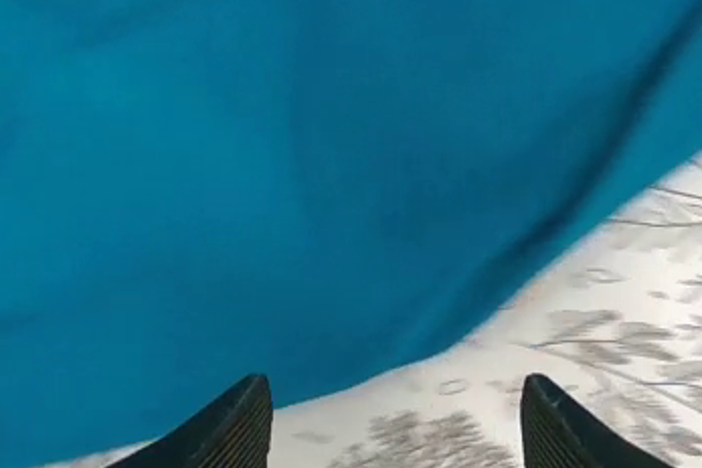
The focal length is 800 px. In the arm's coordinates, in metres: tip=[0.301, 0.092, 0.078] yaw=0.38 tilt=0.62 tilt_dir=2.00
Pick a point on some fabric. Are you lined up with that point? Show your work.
Fabric: pixel (209, 88)
Going straight down, the gripper lands at: (404, 310)
Gap right in the picture ≈ -0.047 m
Gap up in the picture ≈ 0.054 m
Picture right, in the arm's axes = (cos(yaw), sin(yaw)) = (cos(0.38), sin(0.38)) = (0.929, 0.371)
Picture up, in the arm's axes = (-sin(yaw), cos(yaw)) = (-0.371, 0.929)
Move = gap right × picture right + gap up × picture up = -0.047 × (0.929, 0.371) + 0.054 × (-0.371, 0.929) = (-0.064, 0.033) m
New position = tip + move = (0.301, 0.092) + (-0.064, 0.033) = (0.237, 0.125) m
Distance to move = √((-0.064)² + 0.033²) = 0.072 m
Lined up (within 0.02 m)? 0.072 ≥ 0.02, so no
